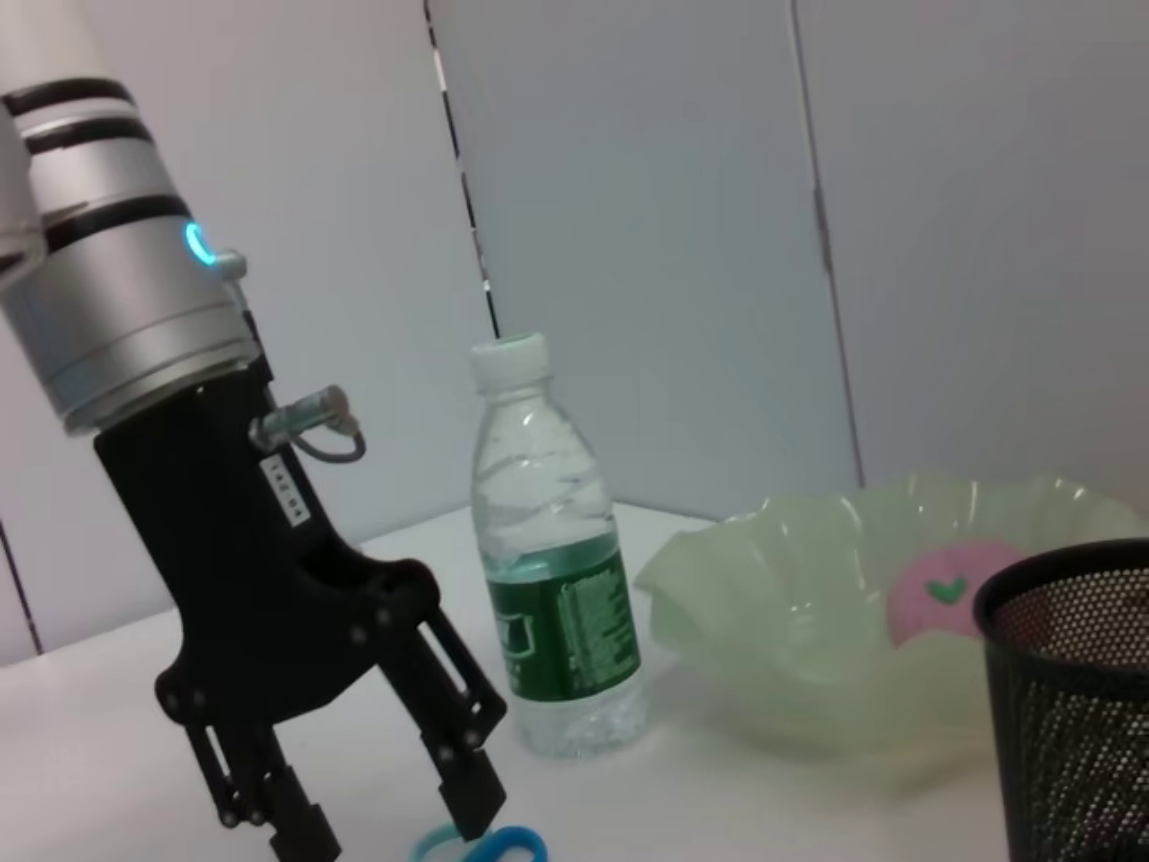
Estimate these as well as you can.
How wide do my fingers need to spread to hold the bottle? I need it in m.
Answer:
0.057
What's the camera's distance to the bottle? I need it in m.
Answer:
0.439
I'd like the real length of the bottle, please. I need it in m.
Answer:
0.176
